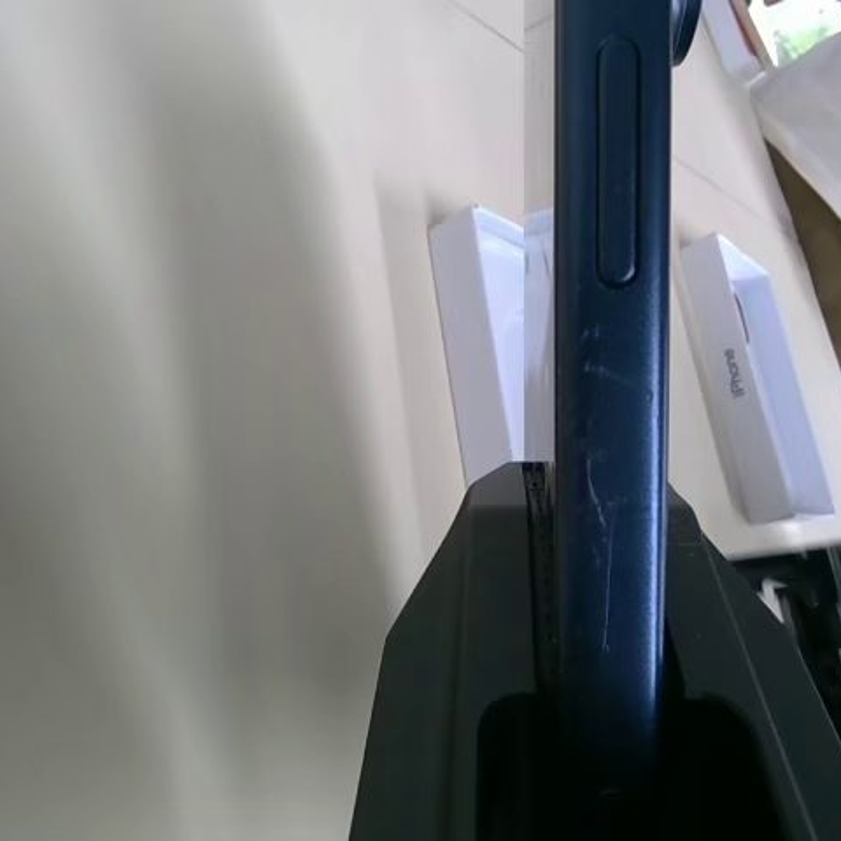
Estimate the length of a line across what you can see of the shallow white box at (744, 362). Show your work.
Physical size ≈ 16.8 cm
Endpoints: (709, 235), (787, 518)
Apparent size = √((787 - 709)² + (518 - 235)²) = 294 px
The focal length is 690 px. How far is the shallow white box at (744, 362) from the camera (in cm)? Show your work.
Distance = focal length × physical size / apparent size = 690 × 16.8 / 294 = 39.4 cm
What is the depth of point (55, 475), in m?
0.117
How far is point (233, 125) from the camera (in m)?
0.168
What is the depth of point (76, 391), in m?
0.124
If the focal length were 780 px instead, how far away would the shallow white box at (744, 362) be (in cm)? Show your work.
Distance = focal length × physical size / apparent size = 780 × 16.8 / 294 = 44.6 cm
